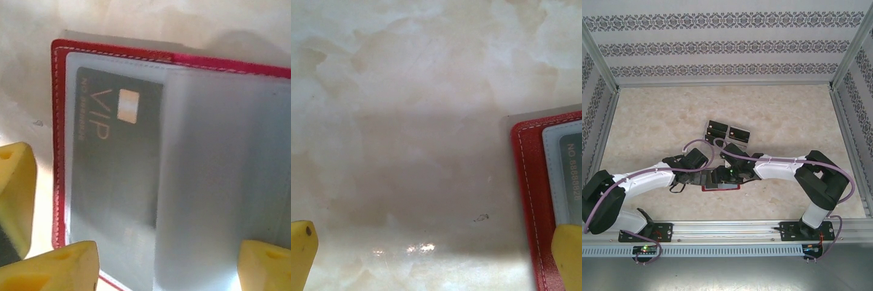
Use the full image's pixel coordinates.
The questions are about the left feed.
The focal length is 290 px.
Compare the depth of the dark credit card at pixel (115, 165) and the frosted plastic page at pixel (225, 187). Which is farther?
dark credit card
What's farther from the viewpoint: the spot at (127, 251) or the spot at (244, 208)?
spot at (127, 251)
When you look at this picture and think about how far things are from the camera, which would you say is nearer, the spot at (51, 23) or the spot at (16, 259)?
spot at (16, 259)
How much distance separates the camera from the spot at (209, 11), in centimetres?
8.6
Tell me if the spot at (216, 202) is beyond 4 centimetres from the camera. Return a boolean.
True
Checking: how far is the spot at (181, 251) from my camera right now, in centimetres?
10.5
